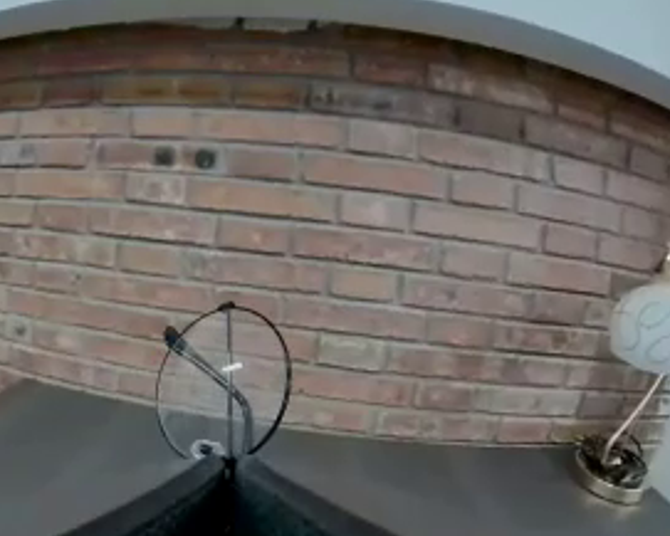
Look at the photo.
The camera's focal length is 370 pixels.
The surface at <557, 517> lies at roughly 18 inches from the camera.
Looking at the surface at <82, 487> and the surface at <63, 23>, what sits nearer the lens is the surface at <82, 487>.
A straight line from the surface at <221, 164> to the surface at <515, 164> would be 19 inches long.
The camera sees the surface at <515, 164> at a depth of 24 inches.
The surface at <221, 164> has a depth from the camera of 22 inches.
